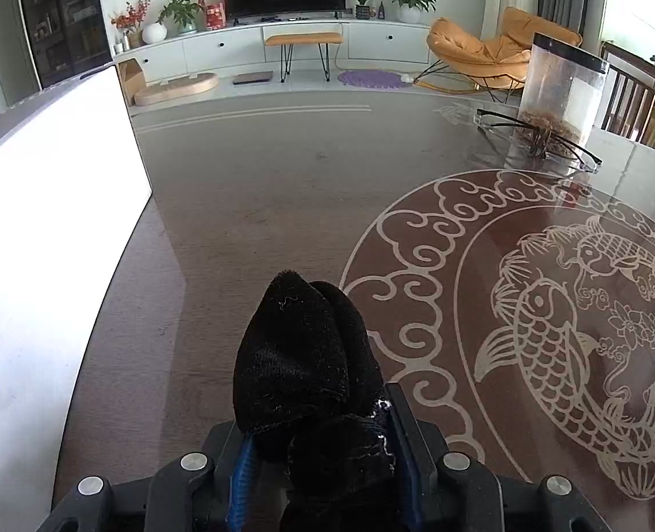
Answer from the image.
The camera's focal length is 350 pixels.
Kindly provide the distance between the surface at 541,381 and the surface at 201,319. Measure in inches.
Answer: 6.2 inches
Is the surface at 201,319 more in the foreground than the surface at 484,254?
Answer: yes
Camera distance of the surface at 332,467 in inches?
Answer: 3.0 inches
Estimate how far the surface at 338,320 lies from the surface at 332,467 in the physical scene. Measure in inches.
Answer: 1.7 inches
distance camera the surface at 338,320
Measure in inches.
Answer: 4.2 inches
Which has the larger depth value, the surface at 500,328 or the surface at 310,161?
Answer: the surface at 310,161
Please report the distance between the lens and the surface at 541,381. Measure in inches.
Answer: 5.1 inches
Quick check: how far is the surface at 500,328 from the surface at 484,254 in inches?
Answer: 2.0 inches
